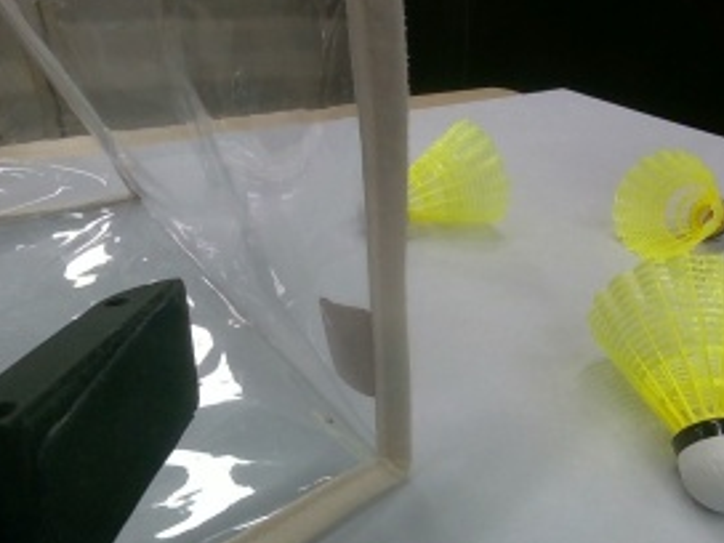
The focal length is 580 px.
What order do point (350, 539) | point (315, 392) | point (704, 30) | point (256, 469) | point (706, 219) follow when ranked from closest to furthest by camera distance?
1. point (350, 539)
2. point (256, 469)
3. point (315, 392)
4. point (706, 219)
5. point (704, 30)

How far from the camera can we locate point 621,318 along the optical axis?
0.21 metres

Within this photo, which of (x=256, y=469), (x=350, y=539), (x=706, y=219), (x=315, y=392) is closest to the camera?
(x=350, y=539)

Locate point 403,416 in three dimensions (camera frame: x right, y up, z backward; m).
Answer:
(0.013, -0.044, -0.176)

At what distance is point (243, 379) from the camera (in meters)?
0.22

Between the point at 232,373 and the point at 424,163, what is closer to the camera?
the point at 232,373

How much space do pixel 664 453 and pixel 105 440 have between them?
0.650ft

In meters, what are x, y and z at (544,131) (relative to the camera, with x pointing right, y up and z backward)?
(0.175, 0.134, -0.540)

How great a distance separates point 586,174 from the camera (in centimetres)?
44.9

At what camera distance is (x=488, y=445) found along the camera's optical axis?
20.1 cm

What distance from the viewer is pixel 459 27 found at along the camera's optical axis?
1218mm

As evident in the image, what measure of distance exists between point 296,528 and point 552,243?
0.784 ft

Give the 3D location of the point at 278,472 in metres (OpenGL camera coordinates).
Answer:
(-0.026, -0.064, -0.189)

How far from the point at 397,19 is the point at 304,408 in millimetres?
140

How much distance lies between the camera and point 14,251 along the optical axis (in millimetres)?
290

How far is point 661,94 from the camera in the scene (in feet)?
2.90

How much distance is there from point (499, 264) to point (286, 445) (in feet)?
0.55

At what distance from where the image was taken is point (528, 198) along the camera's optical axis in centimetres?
39.8

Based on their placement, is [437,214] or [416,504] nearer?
[416,504]

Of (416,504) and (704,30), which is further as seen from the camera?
(704,30)

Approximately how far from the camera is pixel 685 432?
18.1cm

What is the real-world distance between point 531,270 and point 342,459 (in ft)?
0.55

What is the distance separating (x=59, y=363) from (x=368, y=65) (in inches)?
3.37
